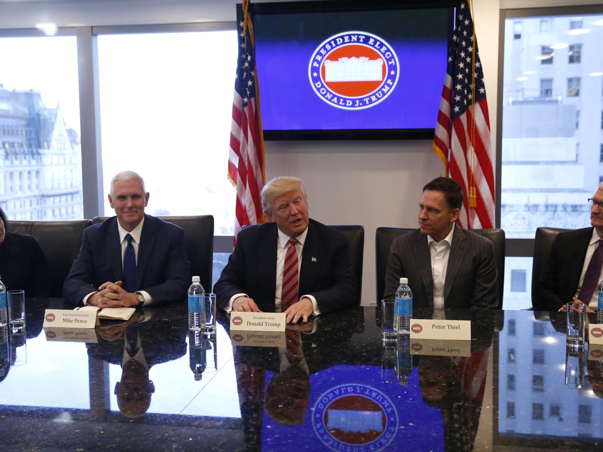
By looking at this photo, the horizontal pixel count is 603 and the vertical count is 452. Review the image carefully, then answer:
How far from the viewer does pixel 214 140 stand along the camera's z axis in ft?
15.8

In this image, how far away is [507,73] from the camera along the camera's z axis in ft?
14.3

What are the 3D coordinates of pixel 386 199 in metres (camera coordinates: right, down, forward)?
(0.64, -0.20, 4.48)

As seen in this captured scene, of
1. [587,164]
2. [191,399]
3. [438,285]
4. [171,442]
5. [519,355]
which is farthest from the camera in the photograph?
[587,164]

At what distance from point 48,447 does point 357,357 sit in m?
0.89

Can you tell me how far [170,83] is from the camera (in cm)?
483

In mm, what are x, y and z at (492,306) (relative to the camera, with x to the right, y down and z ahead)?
(858, 363, 2683)

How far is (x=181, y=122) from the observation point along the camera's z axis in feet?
15.9

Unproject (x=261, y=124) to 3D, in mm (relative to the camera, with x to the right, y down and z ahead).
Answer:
(-293, -737, 4306)

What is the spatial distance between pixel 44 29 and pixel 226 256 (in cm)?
235

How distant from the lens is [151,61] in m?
4.82

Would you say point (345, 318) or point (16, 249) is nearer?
point (345, 318)

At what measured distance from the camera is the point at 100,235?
114 inches

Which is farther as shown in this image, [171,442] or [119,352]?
[119,352]

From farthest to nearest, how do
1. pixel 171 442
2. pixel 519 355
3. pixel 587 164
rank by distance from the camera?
pixel 587 164, pixel 519 355, pixel 171 442

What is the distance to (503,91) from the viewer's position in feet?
14.3

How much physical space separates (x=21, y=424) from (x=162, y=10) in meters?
3.94

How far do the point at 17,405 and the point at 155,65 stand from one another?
3850mm

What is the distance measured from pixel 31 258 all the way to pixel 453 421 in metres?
2.46

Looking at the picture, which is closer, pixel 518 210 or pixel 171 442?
pixel 171 442

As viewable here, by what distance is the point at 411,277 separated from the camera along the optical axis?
275cm

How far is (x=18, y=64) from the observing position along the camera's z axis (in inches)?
196

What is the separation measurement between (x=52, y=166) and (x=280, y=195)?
10.1 ft
